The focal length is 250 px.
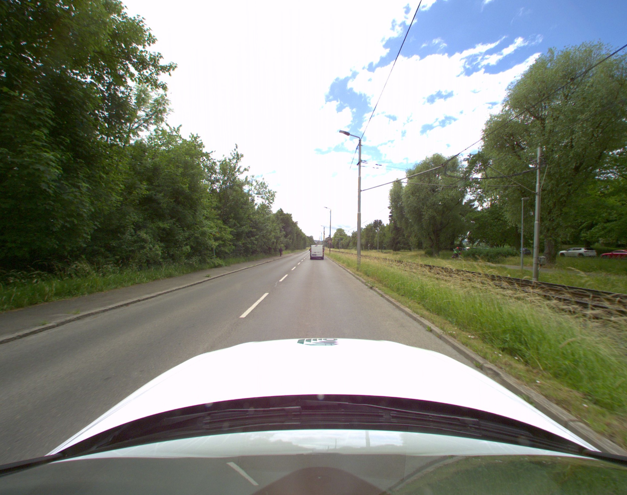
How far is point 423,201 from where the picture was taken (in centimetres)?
3925

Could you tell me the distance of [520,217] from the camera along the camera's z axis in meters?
23.1

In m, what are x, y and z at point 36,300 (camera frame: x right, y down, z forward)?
(-7.20, 1.37, 6.44)

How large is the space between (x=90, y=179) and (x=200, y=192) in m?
7.71

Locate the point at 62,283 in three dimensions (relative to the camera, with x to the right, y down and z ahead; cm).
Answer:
(-719, 104, 708)

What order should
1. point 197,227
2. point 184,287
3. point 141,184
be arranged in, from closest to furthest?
point 184,287 → point 141,184 → point 197,227

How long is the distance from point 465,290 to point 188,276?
40.1ft

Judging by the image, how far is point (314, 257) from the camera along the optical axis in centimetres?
3230

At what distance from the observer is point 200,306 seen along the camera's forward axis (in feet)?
21.4

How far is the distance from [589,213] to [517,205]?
523 inches

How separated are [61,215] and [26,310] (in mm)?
2995

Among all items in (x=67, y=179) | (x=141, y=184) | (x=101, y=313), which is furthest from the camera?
(x=141, y=184)

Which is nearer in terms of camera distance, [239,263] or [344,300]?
[344,300]

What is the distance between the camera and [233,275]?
13926 mm

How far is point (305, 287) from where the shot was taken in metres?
9.26

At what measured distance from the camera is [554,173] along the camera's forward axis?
20.3 metres

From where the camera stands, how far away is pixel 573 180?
769 inches

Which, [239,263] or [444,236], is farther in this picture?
[444,236]

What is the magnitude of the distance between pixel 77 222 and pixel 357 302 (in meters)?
9.00

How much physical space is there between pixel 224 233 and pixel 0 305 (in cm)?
1452

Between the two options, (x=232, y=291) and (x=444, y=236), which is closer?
(x=232, y=291)

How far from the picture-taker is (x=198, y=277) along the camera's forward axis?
12.4 m

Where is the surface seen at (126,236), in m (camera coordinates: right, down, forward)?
(-7.73, -0.44, 10.19)
